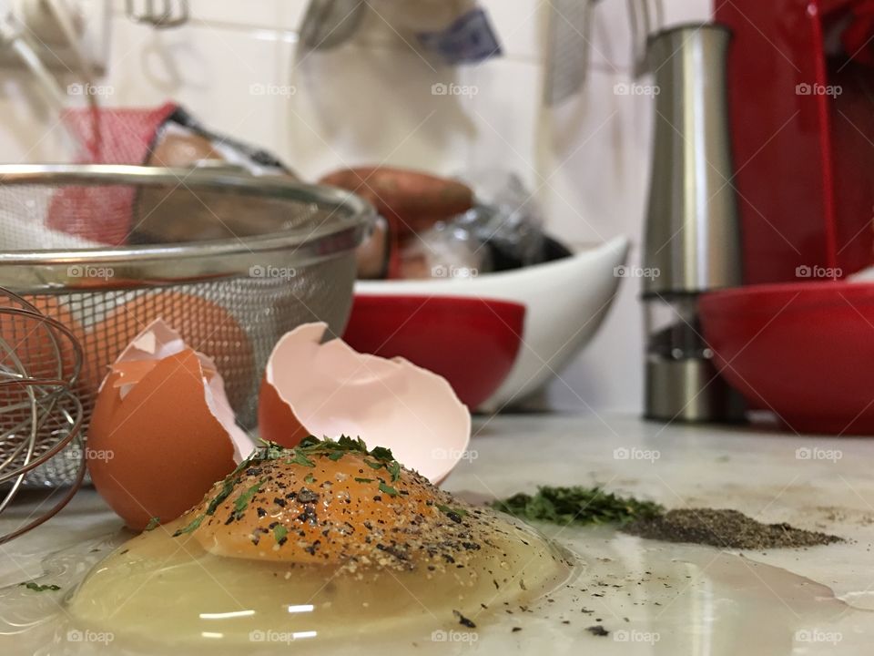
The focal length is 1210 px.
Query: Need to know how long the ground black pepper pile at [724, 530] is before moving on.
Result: Roughly 5.3 cm at its longest.
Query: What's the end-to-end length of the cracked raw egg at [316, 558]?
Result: About 10.2 cm, I think.
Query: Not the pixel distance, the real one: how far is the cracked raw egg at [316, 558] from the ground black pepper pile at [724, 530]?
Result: 10.6 cm
